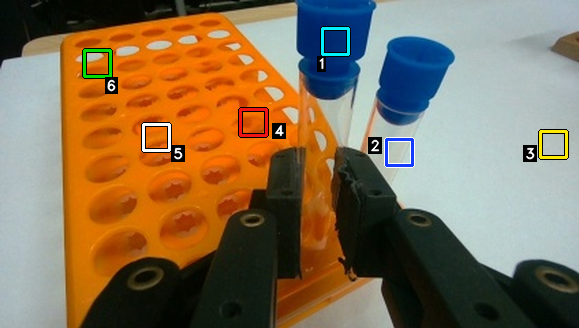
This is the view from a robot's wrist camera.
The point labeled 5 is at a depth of 14.8 cm.
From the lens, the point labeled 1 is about 6.0 cm away.
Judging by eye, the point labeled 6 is 19.3 cm from the camera.
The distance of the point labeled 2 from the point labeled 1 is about 4.1 cm.
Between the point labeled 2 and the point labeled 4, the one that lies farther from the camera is the point labeled 4.
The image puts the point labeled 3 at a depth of 23.2 cm.
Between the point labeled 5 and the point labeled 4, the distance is 5.0 cm.
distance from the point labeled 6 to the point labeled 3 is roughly 34.0 cm
